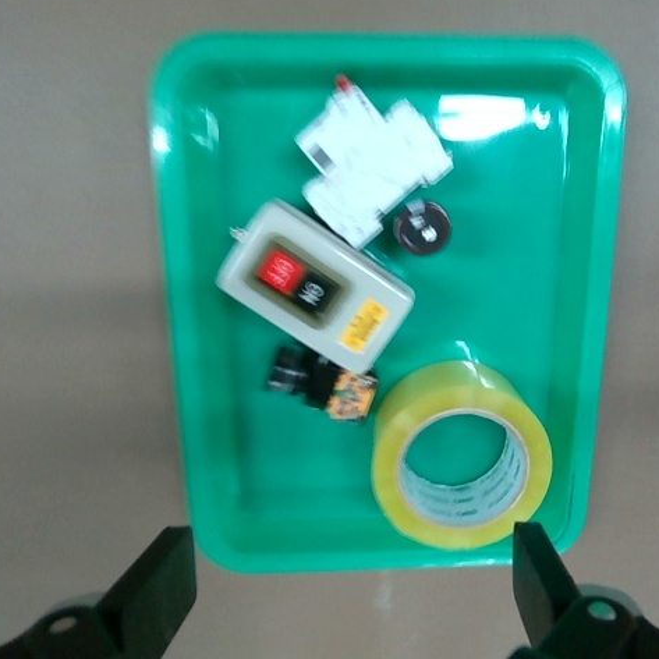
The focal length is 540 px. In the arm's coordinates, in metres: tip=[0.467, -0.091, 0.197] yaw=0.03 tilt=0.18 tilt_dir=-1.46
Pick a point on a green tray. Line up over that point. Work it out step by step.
Green tray: at (498, 119)
Where the gripper would land: (367, 373)
Gap right in the image ≈ 0.080 m
Gap up in the image ≈ 0.139 m
Image right, in the arm's axes = (cos(yaw), sin(yaw)) = (cos(0.03), sin(0.03)) = (1.000, 0.030)
Image up, in the arm's axes = (-sin(yaw), cos(yaw)) = (-0.030, 1.000)
Move = gap right · image right + gap up · image up = 0.080 · (1.000, 0.030) + 0.139 · (-0.030, 1.000) = (0.076, 0.141) m
Target = tip + move = (0.467, -0.091) + (0.076, 0.141) = (0.543, 0.050) m
Length of the move = √(0.076² + 0.141²) = 0.160 m
Lined up before the move (within 0.02 m)? 0.160 ≥ 0.02, so no
